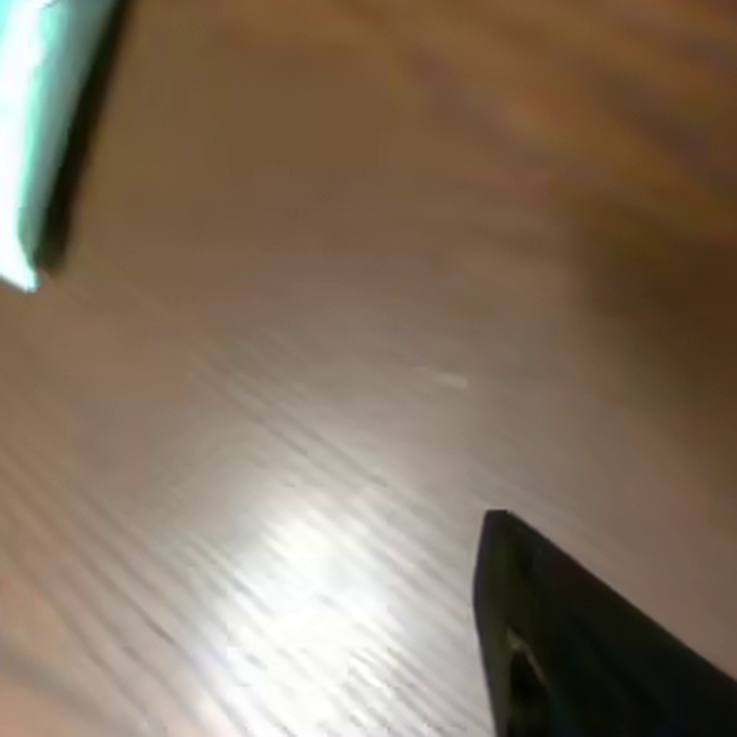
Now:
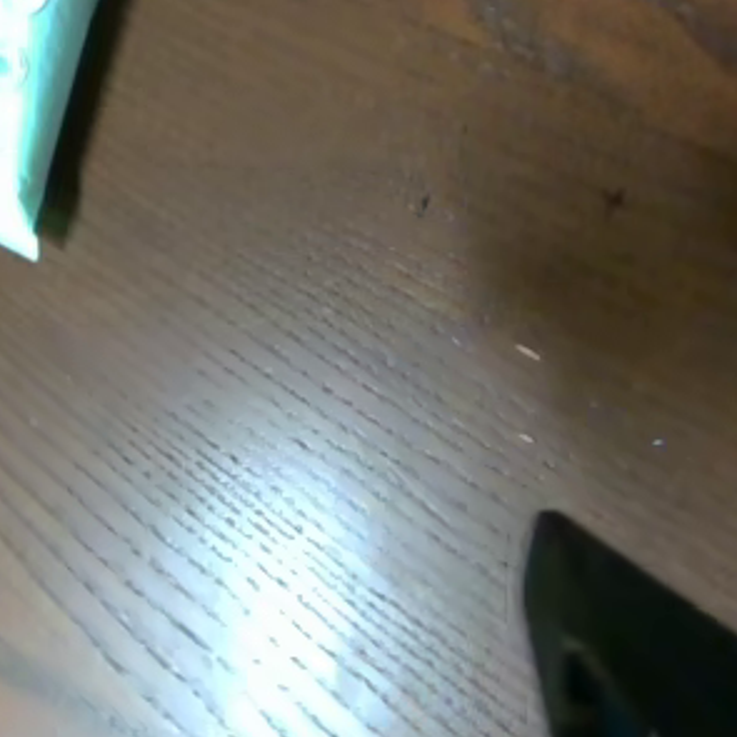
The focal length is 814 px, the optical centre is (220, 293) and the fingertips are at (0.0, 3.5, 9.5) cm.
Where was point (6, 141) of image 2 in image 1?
[6, 185]
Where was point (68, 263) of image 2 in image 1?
[62, 294]
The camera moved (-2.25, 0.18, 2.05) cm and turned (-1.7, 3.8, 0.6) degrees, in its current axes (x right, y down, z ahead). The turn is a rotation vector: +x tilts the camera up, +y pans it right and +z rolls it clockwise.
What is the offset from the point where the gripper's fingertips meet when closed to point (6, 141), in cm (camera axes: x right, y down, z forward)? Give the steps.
In image 1: (6, 185)
Lens distortion: small
Corrected for the turn = (6, 185) rotated by (1.7, -3.8, -0.6) degrees = (-55, 160)
Parallax in x = -55 - 6 = -61 px
Pixels from centre = -55 - 220 = -275 px
Depth = (focal length * move right - pixels from centre * move ahead) / parallax = (814 * (-2.25) - (-275) * 2.05) / (-61) = (-1831.5 - (-563.75)) / (-61) = -1267.75 / (-61) = 20.8 cm
Right of the camera = (x - centre x) * depth / focal length = (6 - 220) * 20.8 / 814 = -5.5 cm
Down from the camera = (y - centre y) * depth / focal length = (141 - 293) * 20.8 / 814 = -3.9 cm
From the fingertips = (right, down, depth) - fingertips = (-5.5, -3.9, 20.8) - (0.0, 3.5, 9.5) = (-5.5, -7.4, 11.3) cm
Is that point where the fingertips would close? no
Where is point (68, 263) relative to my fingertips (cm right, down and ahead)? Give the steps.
In image 1: (62, 294)
Lens distortion: small
Corrected for the turn = (62, 294) rotated by (1.7, -3.8, -0.6) degrees = (5, 272)
Parallax in x = 5 - 68 = -63 px
Pixels from centre = 5 - 220 = -215 px
Depth = (focal length * move right - pixels from centre * move ahead) / parallax = (814 * (-2.25) - (-215) * 2.05) / (-63) = (-1831.5 - (-440.75)) / (-63) = -1390.75 / (-63) = 22.1 cm
Right of the camera = (x - centre x) * depth / focal length = (68 - 220) * 22.1 / 814 = -4.1 cm
Down from the camera = (y - centre y) * depth / focal length = (263 - 293) * 22.1 / 814 = -0.8 cm
From the fingertips = (right, down, depth) - fingertips = (-4.1, -0.8, 22.1) - (0.0, 3.5, 9.5) = (-4.1, -4.3, 12.6) cm
Is that point where the fingertips would close? no
